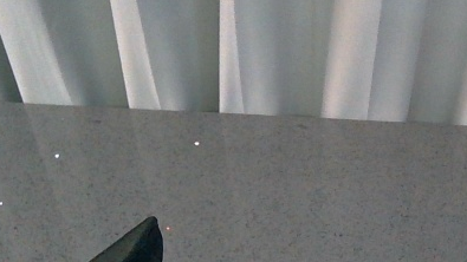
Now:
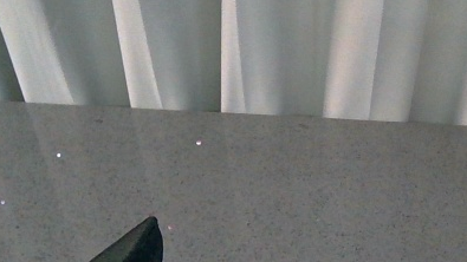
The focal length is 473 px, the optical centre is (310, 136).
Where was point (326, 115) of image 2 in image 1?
[325, 115]
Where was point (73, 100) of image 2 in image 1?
[72, 101]
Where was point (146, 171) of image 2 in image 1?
[144, 172]
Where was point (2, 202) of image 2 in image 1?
[0, 203]
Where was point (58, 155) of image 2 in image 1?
[56, 155]
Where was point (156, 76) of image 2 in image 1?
[154, 76]
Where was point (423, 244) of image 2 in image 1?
[422, 244]
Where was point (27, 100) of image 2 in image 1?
[25, 101]
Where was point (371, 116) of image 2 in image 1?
[370, 116]
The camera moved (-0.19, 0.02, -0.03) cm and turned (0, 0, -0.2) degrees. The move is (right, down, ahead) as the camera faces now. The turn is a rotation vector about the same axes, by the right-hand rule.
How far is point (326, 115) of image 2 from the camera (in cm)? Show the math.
Match in image 1: (325, 115)
Lens distortion: small
Corrected for the turn = (325, 115) rotated by (0, 0, 0.2) degrees = (325, 115)
Shift in x = 325 - 326 = -1 px, too small to triangulate
Depth by eye: about 69.2 cm
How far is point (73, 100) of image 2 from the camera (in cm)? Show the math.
Match in image 1: (72, 101)
Lens distortion: small
Corrected for the turn = (72, 101) rotated by (0, 0, 0.2) degrees = (72, 100)
Shift in x = 72 - 73 = -1 px, too small to triangulate
Depth by eye: about 68.3 cm
